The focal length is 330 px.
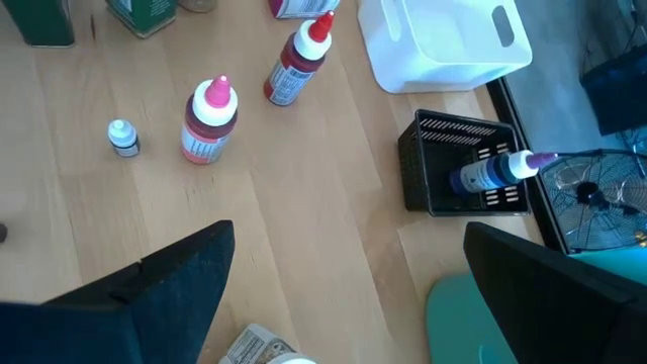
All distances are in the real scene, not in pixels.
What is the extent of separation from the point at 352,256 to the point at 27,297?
0.256 m

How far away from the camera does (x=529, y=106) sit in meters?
2.013

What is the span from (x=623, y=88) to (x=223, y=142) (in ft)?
9.566

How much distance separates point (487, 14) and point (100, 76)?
470mm

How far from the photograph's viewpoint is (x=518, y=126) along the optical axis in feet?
1.539

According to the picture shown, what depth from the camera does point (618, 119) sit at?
7.348 feet

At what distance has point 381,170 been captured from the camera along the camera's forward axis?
1.222 ft

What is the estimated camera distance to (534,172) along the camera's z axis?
33.0 centimetres

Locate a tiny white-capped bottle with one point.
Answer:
(122,137)

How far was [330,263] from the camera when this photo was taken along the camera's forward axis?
321 millimetres

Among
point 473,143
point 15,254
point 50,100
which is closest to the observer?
point 15,254

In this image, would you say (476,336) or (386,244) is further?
(386,244)

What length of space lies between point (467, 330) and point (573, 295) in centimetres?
25.9

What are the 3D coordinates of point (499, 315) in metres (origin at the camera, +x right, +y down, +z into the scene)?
(0.049, 0.037, 0.090)

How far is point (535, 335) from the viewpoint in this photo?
78 millimetres

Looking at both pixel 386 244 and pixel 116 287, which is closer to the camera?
pixel 116 287

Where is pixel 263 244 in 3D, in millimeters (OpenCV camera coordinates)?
(-54, 58, 298)

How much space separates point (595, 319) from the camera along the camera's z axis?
0.062m
